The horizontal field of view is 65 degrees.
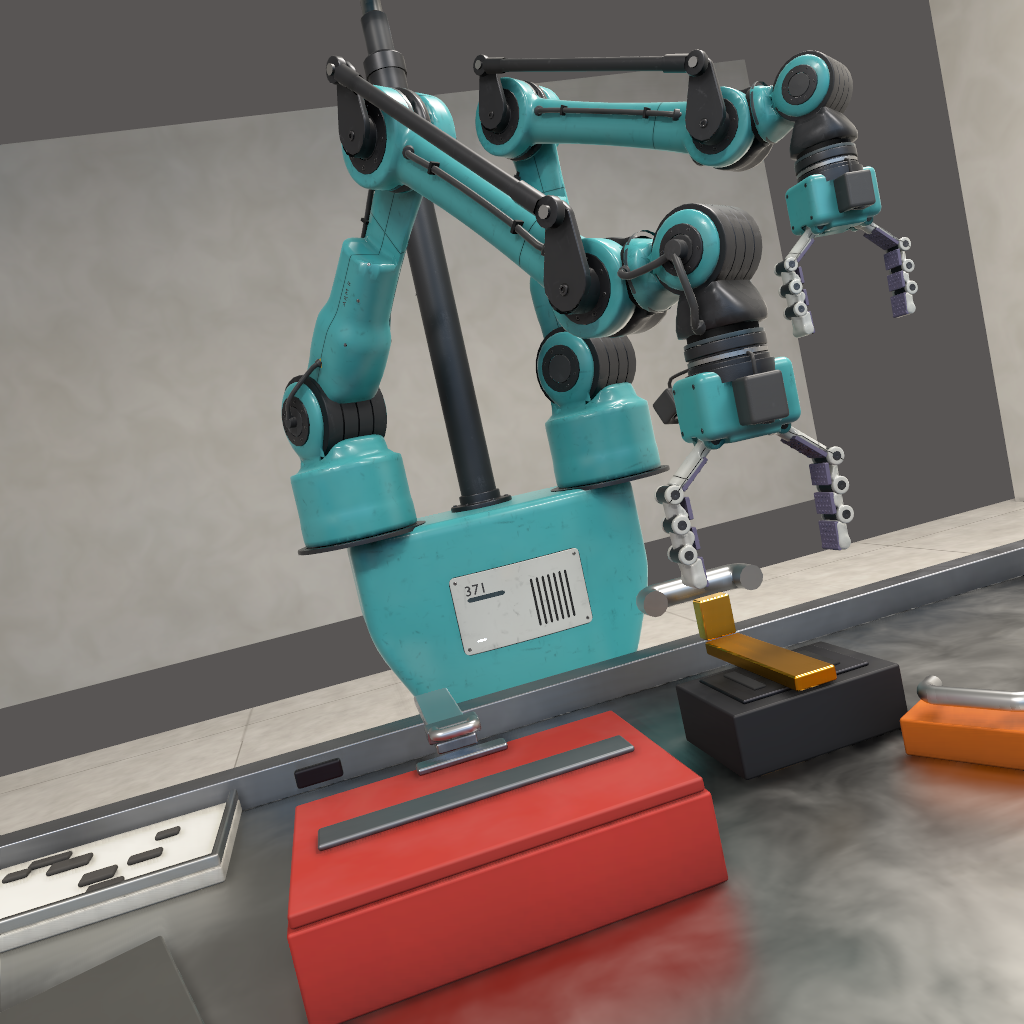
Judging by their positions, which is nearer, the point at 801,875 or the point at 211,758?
the point at 801,875

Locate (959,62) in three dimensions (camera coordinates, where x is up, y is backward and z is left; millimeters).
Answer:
(2944, -5280, -2931)

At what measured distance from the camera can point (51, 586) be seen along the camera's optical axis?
636.4 centimetres

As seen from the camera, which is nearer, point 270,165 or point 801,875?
point 801,875

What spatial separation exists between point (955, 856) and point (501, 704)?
395 mm

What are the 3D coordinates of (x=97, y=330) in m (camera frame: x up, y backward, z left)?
(1.441, -6.400, 3.291)

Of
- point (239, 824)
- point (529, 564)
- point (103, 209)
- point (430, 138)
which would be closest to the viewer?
point (239, 824)

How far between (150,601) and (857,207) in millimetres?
6663

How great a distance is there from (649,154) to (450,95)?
1.89 m

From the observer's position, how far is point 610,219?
737.7cm

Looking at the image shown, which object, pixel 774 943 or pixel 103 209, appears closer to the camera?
pixel 774 943

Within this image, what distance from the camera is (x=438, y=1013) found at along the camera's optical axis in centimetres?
37.2

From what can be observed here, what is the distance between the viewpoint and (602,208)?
7.36m

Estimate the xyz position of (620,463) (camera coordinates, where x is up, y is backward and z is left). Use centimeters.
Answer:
(6.5, -107.6, -14.5)

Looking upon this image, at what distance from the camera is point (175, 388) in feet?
21.47

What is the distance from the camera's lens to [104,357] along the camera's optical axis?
21.050ft

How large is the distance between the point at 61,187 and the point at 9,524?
8.757 ft

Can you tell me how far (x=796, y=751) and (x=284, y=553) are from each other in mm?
6580

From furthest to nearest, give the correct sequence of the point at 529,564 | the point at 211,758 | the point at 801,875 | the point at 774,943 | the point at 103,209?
the point at 103,209
the point at 211,758
the point at 529,564
the point at 801,875
the point at 774,943

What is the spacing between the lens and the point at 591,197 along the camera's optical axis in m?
7.33

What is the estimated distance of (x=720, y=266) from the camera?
594mm

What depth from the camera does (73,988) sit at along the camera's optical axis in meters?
0.45

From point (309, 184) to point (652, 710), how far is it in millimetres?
6960
